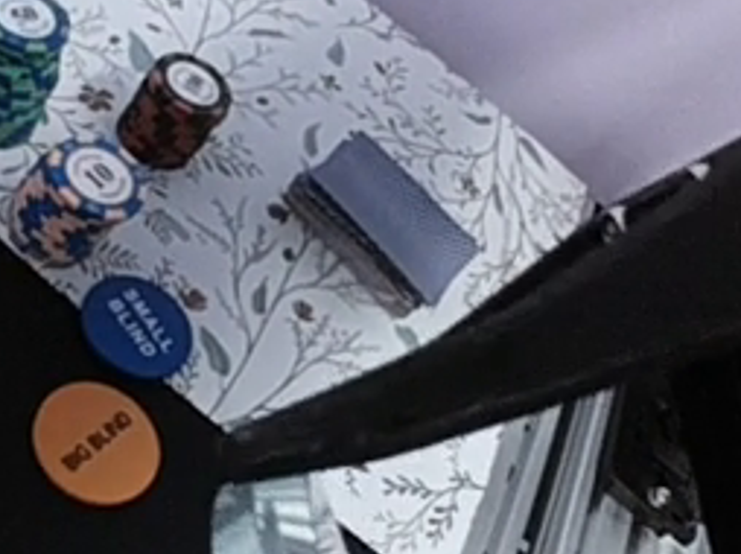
Edge to edge, the orange BIG BLIND disc near (97, 441) spans forty-nine millimetres.
By my estimate, the blue disc near (135, 328) is three hundred eighty-six millimetres from the camera.
